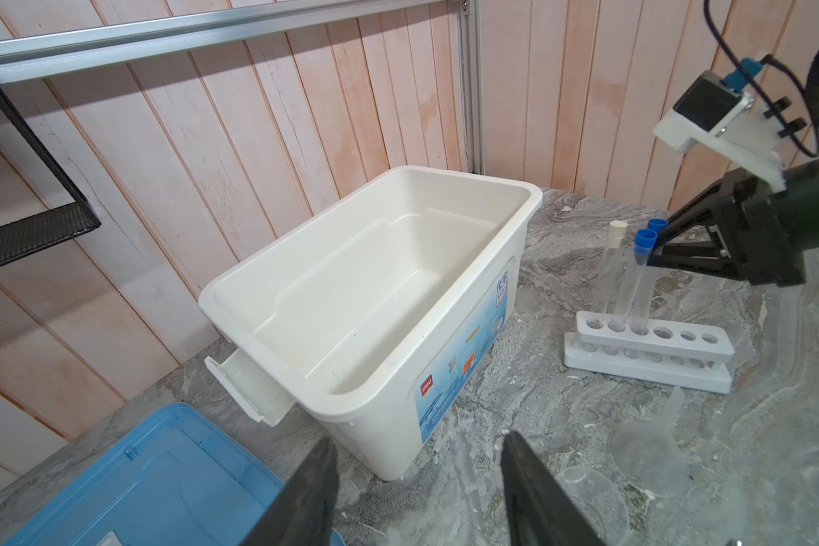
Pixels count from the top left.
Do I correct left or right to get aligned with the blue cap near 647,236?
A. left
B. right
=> B. right
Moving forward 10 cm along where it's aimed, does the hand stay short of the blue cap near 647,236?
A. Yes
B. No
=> A. Yes
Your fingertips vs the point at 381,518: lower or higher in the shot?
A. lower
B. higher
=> B. higher
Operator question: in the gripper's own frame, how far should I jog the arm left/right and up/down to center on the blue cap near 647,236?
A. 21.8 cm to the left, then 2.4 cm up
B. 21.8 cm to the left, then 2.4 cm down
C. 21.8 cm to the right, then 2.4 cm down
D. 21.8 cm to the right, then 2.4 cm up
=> C. 21.8 cm to the right, then 2.4 cm down
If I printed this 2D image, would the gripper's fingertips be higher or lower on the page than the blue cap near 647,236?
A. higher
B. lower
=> B. lower
